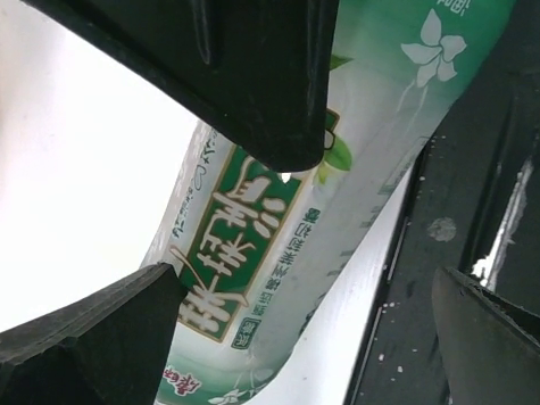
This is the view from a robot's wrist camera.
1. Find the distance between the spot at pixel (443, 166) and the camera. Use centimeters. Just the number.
30.6
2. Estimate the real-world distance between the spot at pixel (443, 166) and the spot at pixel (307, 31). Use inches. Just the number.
9.1
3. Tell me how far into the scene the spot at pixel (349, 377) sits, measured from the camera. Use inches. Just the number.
13.1
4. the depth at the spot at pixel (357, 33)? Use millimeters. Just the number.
107
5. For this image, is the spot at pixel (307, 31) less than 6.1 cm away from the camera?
nope
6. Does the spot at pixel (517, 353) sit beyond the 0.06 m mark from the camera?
yep
